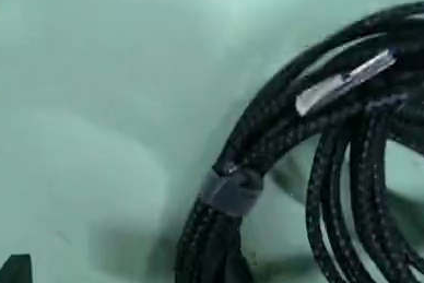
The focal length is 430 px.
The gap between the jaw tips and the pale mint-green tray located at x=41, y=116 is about 69 mm.
